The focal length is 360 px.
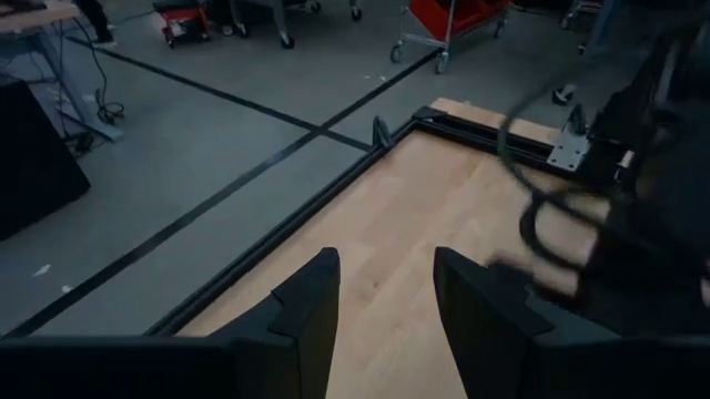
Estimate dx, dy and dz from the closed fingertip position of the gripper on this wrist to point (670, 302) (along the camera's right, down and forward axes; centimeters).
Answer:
(15.9, 3.5, 8.3)

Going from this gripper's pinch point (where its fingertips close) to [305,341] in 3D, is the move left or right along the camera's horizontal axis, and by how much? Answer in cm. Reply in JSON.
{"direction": "left", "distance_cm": 1.9}

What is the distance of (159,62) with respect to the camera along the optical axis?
10.214 feet

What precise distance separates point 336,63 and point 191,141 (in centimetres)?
149.0

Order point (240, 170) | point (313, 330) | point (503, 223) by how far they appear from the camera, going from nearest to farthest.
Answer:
1. point (313, 330)
2. point (503, 223)
3. point (240, 170)

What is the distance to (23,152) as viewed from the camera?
1.516 m

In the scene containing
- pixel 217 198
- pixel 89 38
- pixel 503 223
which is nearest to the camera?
pixel 503 223

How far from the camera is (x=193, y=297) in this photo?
46.3 centimetres

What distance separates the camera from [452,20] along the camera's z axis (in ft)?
9.233

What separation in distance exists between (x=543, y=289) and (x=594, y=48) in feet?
12.950

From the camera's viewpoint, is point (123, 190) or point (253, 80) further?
point (253, 80)

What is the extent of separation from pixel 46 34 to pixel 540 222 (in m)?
2.500

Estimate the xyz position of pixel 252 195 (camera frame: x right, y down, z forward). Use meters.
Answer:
(-0.522, -0.035, 1.782)

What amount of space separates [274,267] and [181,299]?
100.6 cm

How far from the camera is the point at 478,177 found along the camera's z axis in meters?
0.683

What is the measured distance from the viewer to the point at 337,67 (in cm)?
302.5

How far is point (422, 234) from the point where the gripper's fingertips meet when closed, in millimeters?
474

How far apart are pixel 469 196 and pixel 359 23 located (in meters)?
3.838

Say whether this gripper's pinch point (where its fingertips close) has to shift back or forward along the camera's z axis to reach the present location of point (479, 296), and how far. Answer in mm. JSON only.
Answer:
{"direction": "back", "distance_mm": 34}

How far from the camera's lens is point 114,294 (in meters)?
1.354

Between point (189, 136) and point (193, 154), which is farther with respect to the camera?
point (189, 136)

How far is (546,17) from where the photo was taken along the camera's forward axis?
4149mm

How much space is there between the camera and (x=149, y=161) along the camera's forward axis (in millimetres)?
2012

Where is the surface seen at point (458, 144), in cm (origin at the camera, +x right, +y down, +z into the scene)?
(21.7, -12.5, 77.1)

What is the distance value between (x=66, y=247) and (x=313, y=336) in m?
1.928

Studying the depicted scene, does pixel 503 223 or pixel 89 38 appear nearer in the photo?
pixel 503 223

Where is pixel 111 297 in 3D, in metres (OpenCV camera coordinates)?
(-0.929, 0.359, 1.342)
